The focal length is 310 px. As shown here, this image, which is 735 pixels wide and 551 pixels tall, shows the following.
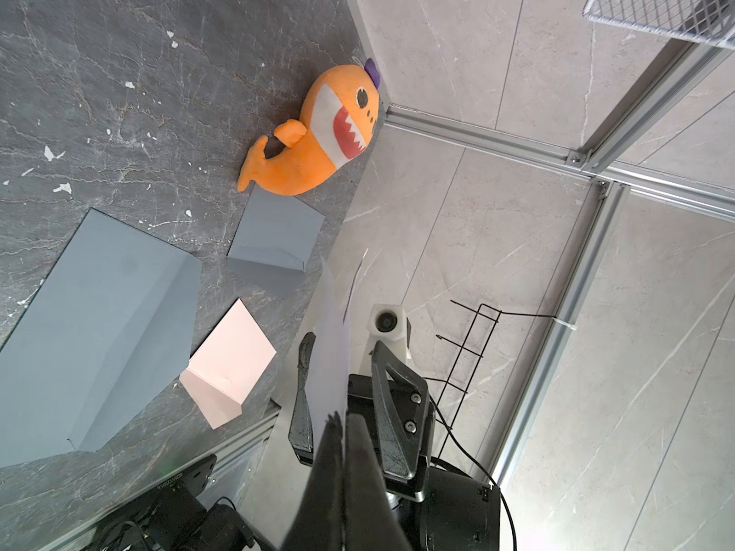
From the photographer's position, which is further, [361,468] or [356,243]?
[356,243]

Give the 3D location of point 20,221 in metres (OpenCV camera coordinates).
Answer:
(-0.244, -0.036, 0.196)

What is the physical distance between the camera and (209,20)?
0.854 ft

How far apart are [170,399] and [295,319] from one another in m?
0.28

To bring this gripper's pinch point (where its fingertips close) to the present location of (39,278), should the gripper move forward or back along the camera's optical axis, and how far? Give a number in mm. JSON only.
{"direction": "forward", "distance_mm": 122}

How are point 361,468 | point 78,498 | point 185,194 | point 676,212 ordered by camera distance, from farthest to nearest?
point 676,212 → point 78,498 → point 185,194 → point 361,468

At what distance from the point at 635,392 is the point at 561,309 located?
6.97 inches

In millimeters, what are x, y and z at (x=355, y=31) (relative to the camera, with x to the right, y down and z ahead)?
(-20, -360, 470)

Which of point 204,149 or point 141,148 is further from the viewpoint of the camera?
point 204,149

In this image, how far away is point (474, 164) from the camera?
712 millimetres

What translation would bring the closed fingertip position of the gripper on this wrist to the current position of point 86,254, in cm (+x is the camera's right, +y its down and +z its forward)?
(-23.0, -6.3, 14.4)

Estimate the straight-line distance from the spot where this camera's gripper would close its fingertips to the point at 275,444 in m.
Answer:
0.79

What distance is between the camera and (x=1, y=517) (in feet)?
0.86

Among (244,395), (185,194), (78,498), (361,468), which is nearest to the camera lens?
(361,468)

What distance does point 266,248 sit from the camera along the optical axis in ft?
1.53

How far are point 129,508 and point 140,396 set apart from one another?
0.17 metres

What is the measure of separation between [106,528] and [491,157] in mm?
877

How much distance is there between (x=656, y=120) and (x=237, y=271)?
0.60m

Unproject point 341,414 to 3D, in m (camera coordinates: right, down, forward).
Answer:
(-0.008, 0.038, 0.091)

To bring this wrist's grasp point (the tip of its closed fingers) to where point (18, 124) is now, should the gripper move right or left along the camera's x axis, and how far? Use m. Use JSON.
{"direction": "left", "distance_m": 0.218}

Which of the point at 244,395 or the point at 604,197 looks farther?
the point at 604,197

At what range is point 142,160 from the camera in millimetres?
253

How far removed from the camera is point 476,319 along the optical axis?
680mm

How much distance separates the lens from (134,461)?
384 millimetres

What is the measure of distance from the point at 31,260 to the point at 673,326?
881 millimetres

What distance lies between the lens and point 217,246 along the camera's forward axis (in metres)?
0.37

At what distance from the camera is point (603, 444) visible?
602mm
